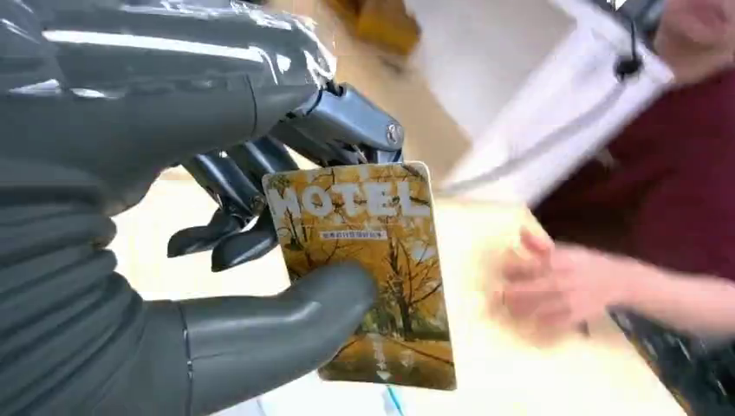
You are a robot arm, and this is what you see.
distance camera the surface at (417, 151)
53.0cm.

